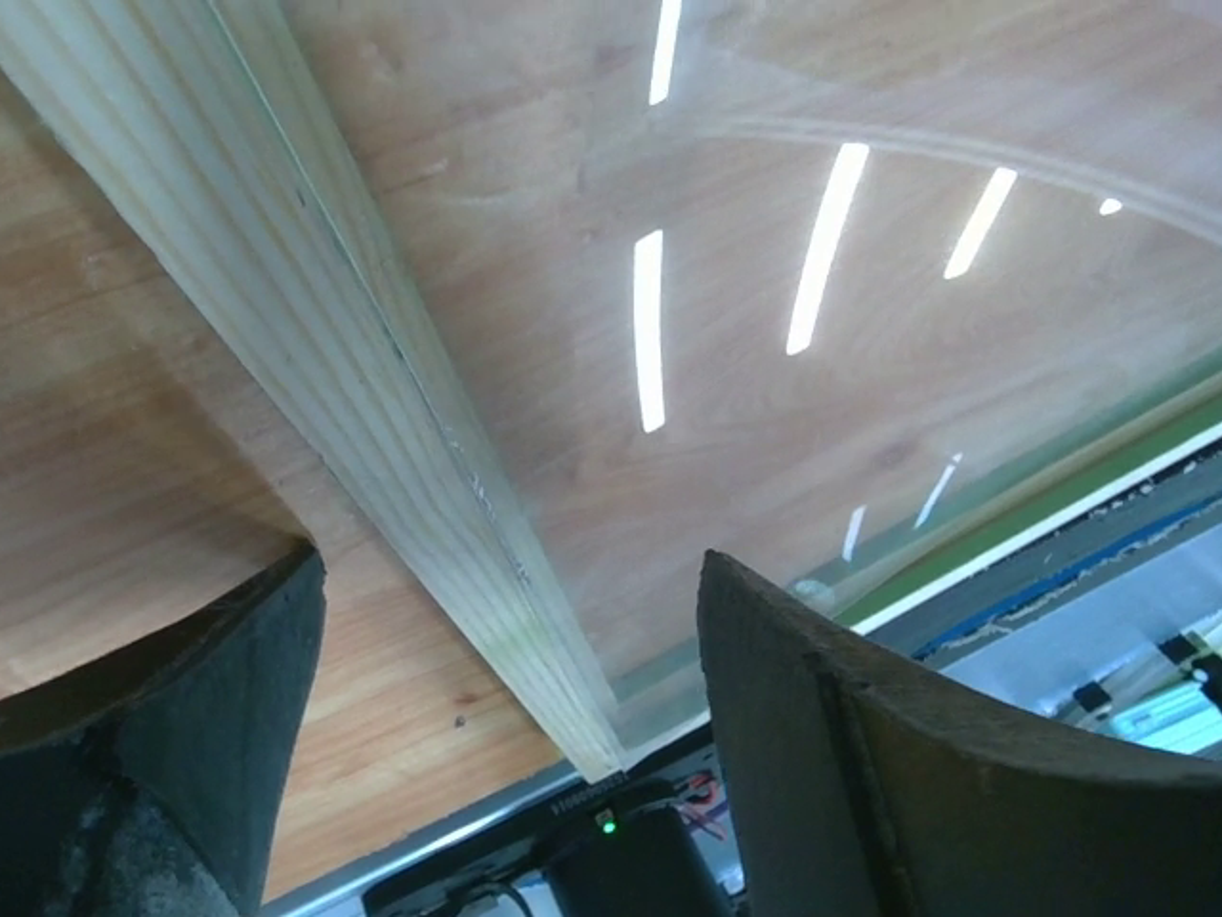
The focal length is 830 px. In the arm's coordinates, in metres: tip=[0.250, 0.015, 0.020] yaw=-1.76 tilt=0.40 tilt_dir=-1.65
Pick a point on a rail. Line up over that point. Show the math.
Rail: pixel (319, 287)
Spot straight below the gripper: (479, 510)
Gap right in the picture ≈ -0.023 m
Gap up in the picture ≈ 0.060 m
Picture right, in the arm's axes = (cos(yaw), sin(yaw)) = (cos(-1.76), sin(-1.76)) = (-0.188, -0.982)
Picture up, in the arm's axes = (-sin(yaw), cos(yaw)) = (0.982, -0.188)
Move = gap right · picture right + gap up · picture up = -0.023 · (-0.188, -0.982) + 0.060 · (0.982, -0.188) = (0.063, 0.011) m
Goal = tip + move = (0.250, 0.015) + (0.063, 0.011) = (0.313, 0.026) m
Distance to move = √(0.063² + 0.011²) = 0.064 m
Lined up before the move (within 0.02 m)? 0.064 ≥ 0.02, so no
